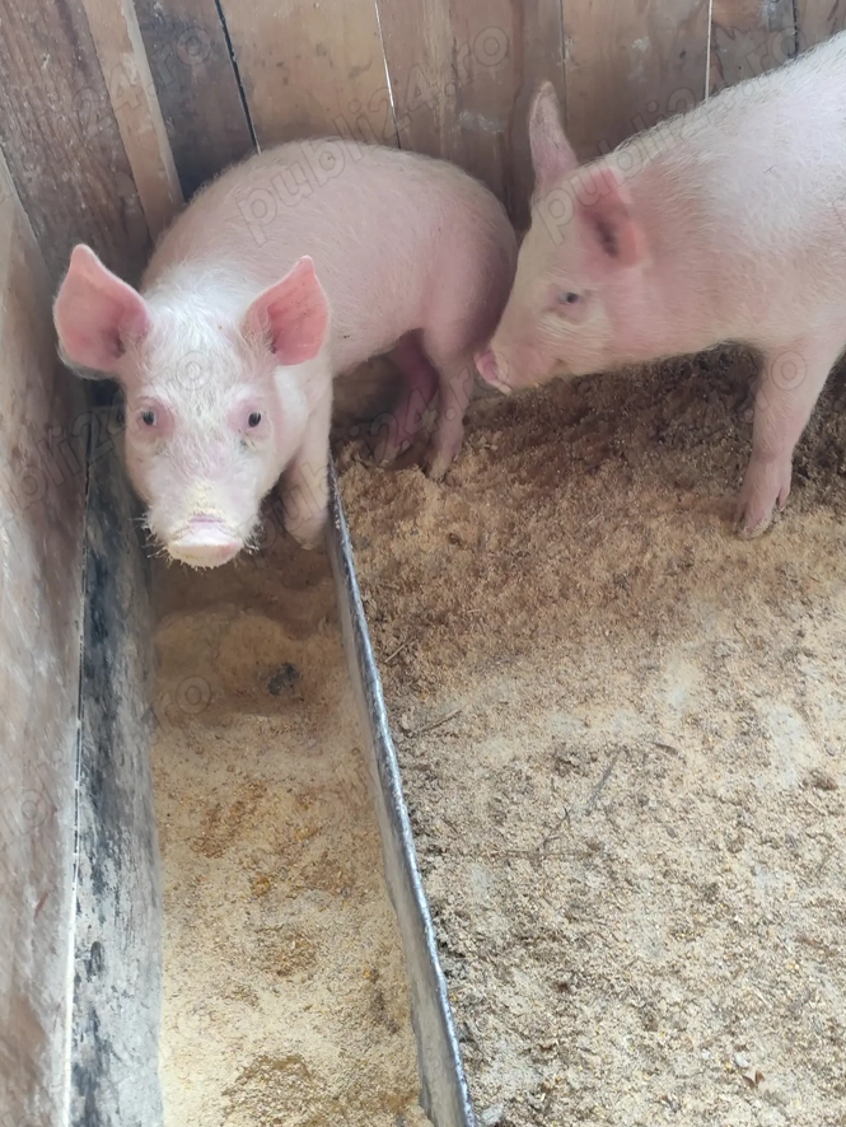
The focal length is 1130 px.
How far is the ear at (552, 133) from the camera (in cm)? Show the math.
Opposite edges: (547, 81), (556, 187)
Actual size ≈ 9.8 cm
Size in the image = √((556 − 547)² + (187 − 81)²) = 106 px
Distance = focal length × actual size ÷ size in the image = 1130 × 9.8 ÷ 106 = 104.5 cm
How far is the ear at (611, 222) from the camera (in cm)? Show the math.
Opposite edges: (587, 171), (634, 265)
Actual size ≈ 9.2 cm
Size in the image = √((634 − 587)² + (265 − 171)²) = 105 px
Distance = focal length × actual size ÷ size in the image = 1130 × 9.2 ÷ 105 = 99.0 cm
